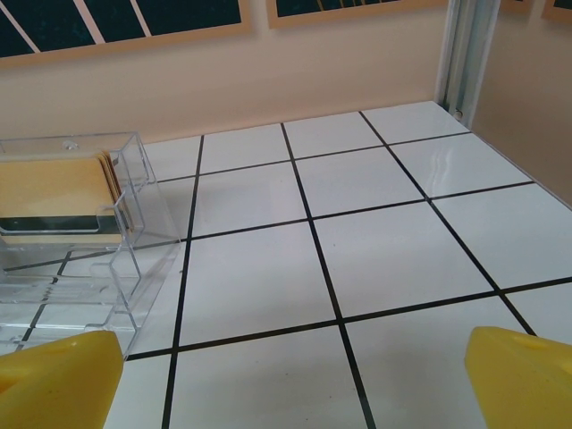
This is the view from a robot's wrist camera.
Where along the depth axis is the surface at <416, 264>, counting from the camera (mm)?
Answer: 241
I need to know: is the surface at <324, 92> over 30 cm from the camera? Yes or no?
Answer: Yes
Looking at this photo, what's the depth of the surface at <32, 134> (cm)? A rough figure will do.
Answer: 45
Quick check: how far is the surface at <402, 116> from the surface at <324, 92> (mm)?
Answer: 106
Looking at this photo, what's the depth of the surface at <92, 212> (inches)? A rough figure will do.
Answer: 8
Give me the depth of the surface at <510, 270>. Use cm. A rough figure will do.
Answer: 23
